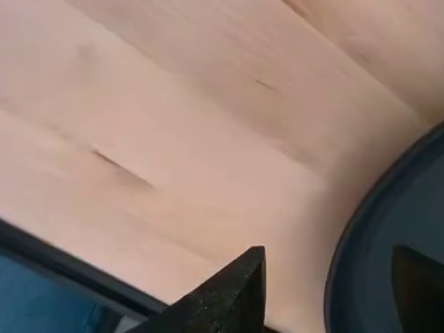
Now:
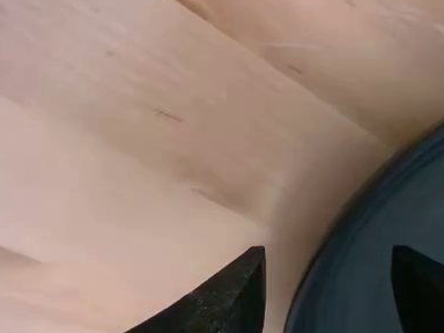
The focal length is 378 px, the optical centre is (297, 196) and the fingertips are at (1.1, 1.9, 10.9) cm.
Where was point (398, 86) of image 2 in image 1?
[442, 77]
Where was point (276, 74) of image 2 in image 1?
[350, 62]
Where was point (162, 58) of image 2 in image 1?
[265, 42]
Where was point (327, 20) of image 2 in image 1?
[393, 24]
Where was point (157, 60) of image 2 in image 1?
[261, 43]
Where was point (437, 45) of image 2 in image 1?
out of view
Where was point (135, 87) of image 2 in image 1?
[241, 60]
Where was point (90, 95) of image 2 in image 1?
[206, 61]
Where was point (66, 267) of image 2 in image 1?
[173, 195]
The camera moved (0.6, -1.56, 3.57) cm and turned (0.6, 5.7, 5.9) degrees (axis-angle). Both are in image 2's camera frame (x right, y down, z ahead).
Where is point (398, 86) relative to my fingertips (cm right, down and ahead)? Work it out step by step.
Same point in image 1: (442, 77)
Lens distortion: small
Corrected for the turn = (442, 77) rotated by (-0.6, -5.7, -5.9) degrees = (388, 73)
Shift in y = 73 - 86 = -13 px
Pixels from centre = 73 - 196 = -123 px
Depth = (focal length * move down - pixels from centre * move ahead) / shift = (378 * (-1.56) - (-123) * 3.57) / (-13) = (-589.68 - (-439.11)) / (-13) = -150.57 / (-13) = 11.6 cm
Right of the camera = (x - centre x) * depth / focal length = (398 - 297) * 11.6 / 378 = 3.1 cm
Down from the camera = (y - centre y) * depth / focal length = (86 - 196) * 11.6 / 378 = -3.4 cm
Offset = (right, down, depth) - fingertips = (3.1, -3.4, 11.6) - (1.1, 1.9, 10.9) = (2.0, -5.3, 0.7) cm
Between the fingers? no
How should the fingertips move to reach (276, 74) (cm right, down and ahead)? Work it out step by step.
Same point in image 1: (350, 62)
Lens distortion: small
Corrected for the turn = (350, 62) rotated by (-0.6, -5.7, -5.9) degrees = (298, 65)
Shift in x = 298 - 276 = 22 px
Pixels from centre = 298 - 297 = 1 px
Depth = (focal length * move right - pixels from centre * move ahead) / shift = (378 * 0.6 - 1 * 3.57) / 22 = (226.8 - 3.57) / 22 = 223.23 / 22 = 10.1 cm
Right of the camera = (x - centre x) * depth / focal length = (276 - 297) * 10.1 / 378 = -0.6 cm
Down from the camera = (y - centre y) * depth / focal length = (74 - 196) * 10.1 / 378 = -3.3 cm
Offset = (right, down, depth) - fingertips = (-0.6, -3.3, 10.1) - (1.1, 1.9, 10.9) = (-1.7, -5.2, -0.8) cm
Between the fingers? no
